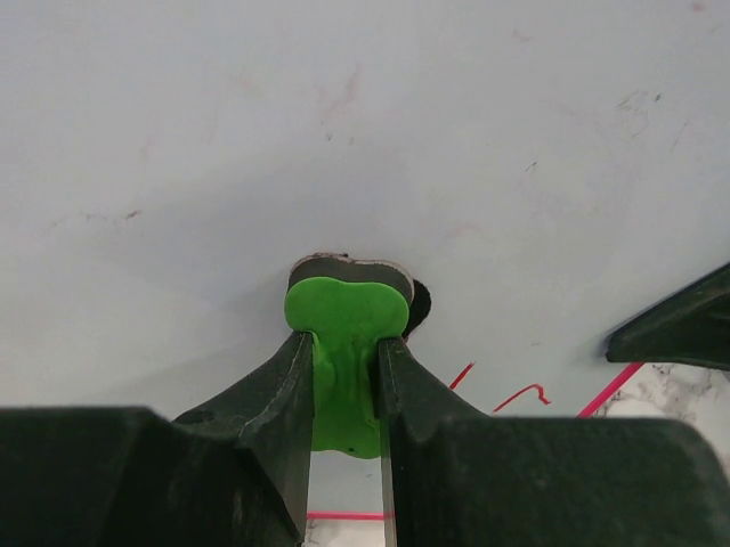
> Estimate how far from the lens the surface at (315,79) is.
11.1 cm
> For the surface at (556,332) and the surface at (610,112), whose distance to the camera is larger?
The surface at (556,332)
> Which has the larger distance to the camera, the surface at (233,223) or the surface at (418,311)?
The surface at (418,311)
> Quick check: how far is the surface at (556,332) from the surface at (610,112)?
8.1 cm
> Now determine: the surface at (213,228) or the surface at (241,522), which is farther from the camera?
The surface at (213,228)
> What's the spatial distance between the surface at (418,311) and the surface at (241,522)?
9.9 cm
